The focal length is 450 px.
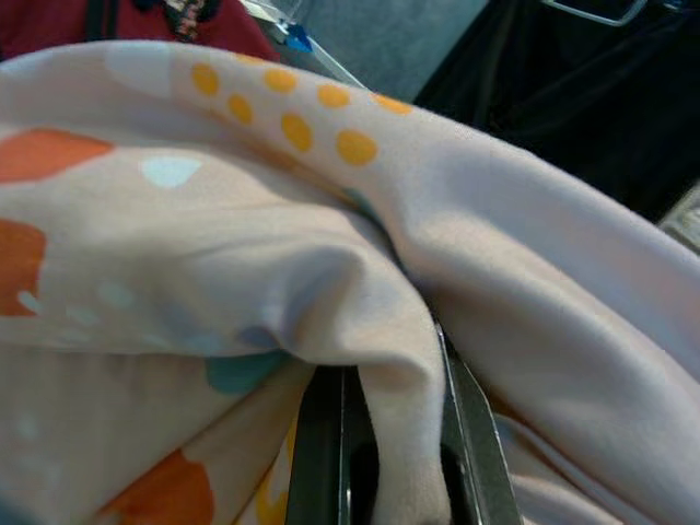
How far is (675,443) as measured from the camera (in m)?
0.070

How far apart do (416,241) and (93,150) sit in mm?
64

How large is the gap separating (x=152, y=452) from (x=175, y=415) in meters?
0.011

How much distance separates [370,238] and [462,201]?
1.8 centimetres

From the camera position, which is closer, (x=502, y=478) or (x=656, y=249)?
(x=502, y=478)

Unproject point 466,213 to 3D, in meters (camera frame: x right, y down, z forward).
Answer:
(0.019, -0.008, 0.077)

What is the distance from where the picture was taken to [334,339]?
66 millimetres

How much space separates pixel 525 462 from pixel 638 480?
0.017 m

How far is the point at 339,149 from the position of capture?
77 millimetres

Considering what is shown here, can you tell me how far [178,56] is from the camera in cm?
8.5

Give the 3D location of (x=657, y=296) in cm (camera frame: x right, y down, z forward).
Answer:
(5.8, 0.7, 8.4)

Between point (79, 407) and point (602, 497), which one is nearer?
point (602, 497)

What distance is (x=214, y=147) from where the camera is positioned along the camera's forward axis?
88 mm

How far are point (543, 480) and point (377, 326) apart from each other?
4.2 centimetres

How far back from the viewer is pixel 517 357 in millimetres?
79

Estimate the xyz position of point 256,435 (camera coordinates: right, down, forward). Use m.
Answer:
(-0.021, 0.039, 0.096)

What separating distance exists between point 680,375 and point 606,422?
0.077 feet

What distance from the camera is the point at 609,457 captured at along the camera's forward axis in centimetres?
7.3

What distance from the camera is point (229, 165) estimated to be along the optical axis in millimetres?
81

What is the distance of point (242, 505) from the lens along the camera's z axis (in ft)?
0.306
